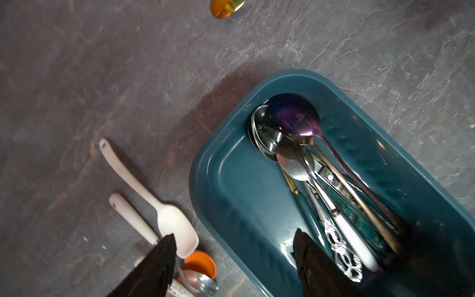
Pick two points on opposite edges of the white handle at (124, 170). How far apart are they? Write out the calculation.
Real span ≈ 12.2 cm
Edge pixels: (99, 142), (160, 211)
Span in the image = √((160 - 99)² + (211 - 142)²) = 92 px
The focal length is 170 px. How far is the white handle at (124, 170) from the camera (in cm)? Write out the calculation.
Depth = focal length · real span / span in the image = 170 · 12.2 / 92 = 22.5 cm
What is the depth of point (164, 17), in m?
0.230
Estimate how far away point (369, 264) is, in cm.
18.7
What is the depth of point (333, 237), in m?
0.187
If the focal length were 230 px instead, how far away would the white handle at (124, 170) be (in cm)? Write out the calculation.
Depth = focal length · real span / span in the image = 230 · 12.2 / 92 = 30.5 cm
